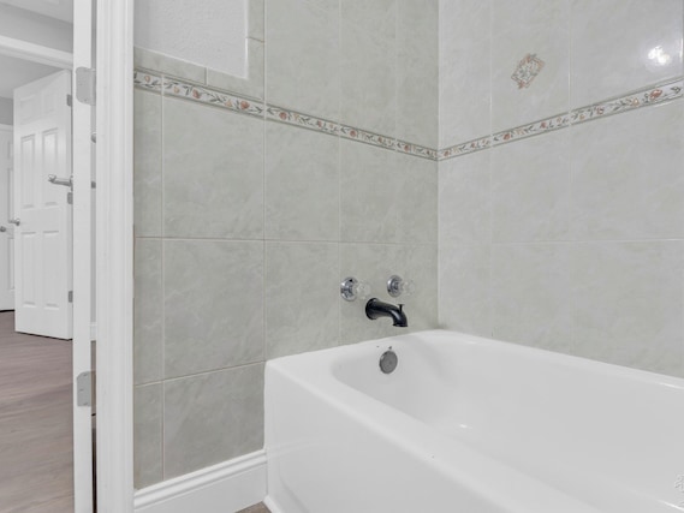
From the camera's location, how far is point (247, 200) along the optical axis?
110 cm

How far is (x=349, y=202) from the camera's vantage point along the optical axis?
1.31 metres

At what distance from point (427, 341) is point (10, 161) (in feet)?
15.5

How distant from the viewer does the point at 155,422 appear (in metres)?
0.96

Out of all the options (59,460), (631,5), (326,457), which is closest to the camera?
(326,457)

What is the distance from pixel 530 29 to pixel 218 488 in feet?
5.64

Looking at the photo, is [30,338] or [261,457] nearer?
[261,457]

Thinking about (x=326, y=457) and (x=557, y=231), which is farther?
(x=557, y=231)

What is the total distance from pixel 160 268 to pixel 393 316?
71cm

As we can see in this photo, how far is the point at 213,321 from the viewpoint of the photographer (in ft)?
3.42

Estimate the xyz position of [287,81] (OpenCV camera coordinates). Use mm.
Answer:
(-168, -550, 1174)

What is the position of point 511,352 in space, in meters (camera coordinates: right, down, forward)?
(0.56, 0.32, 1.21)

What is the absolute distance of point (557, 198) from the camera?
116cm

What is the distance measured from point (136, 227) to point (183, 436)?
558mm

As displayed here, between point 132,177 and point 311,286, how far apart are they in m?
0.59

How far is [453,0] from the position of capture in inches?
59.4

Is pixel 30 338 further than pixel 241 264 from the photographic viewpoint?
Yes

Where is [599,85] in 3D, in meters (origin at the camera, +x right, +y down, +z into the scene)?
(0.76, -0.50, 1.06)

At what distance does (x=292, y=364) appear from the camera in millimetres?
1100

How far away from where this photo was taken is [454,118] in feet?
4.94

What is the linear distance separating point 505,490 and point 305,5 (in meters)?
1.38

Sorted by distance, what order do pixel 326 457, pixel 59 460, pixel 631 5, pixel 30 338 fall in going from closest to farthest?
pixel 326 457 → pixel 631 5 → pixel 59 460 → pixel 30 338

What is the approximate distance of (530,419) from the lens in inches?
44.1
